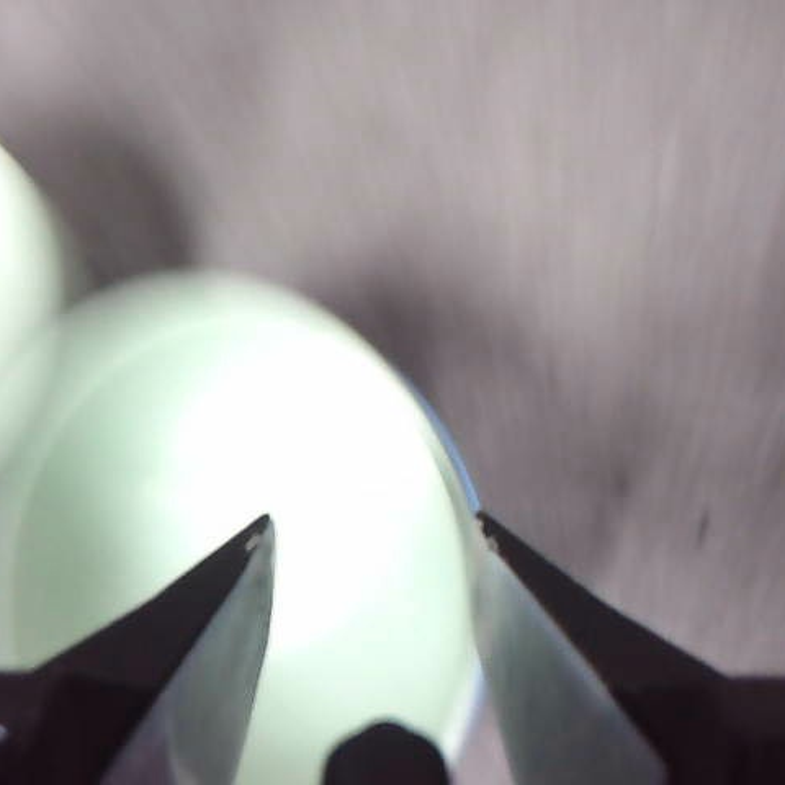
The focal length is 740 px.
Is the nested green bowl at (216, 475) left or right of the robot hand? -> From what I can see, left.
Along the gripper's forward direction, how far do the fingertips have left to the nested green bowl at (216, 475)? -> I'd say 9.0 centimetres.
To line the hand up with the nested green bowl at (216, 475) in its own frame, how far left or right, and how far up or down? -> The gripper should go 4.9 centimetres to the left and 3.5 centimetres down.
